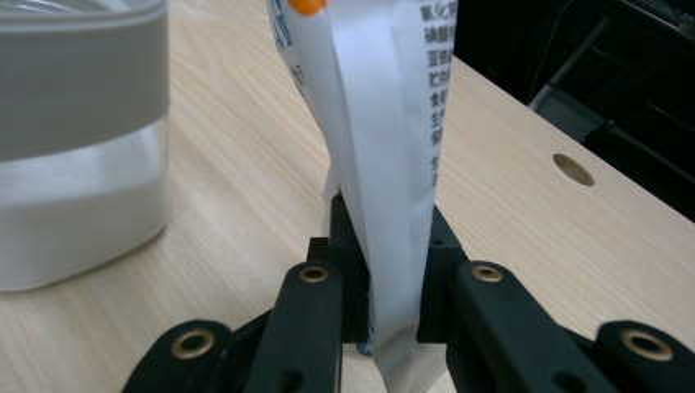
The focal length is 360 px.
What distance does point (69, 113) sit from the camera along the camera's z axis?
0.092 metres

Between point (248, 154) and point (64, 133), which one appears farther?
point (248, 154)

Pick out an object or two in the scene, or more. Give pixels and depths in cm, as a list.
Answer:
- packet (386,148): 6.0 cm
- container (77,140): 9.8 cm

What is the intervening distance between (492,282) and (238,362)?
0.164 feet

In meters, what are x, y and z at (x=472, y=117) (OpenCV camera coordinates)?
(0.134, -0.084, 0.377)

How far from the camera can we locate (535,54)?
4.771 ft

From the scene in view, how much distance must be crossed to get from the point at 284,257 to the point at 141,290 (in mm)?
63

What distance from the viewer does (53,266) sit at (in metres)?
0.128

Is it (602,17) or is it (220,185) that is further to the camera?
(602,17)

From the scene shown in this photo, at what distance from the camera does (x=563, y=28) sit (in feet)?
4.421

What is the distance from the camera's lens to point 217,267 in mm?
164

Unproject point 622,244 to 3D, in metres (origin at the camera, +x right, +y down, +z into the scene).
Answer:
(0.241, 0.043, 0.310)

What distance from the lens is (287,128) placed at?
0.251m

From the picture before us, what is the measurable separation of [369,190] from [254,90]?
0.755 feet

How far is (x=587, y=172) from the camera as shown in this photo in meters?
0.389

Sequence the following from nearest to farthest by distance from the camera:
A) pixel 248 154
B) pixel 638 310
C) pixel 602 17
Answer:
pixel 248 154
pixel 638 310
pixel 602 17

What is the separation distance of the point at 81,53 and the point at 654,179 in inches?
58.94

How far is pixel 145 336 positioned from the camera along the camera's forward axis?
5.31 inches
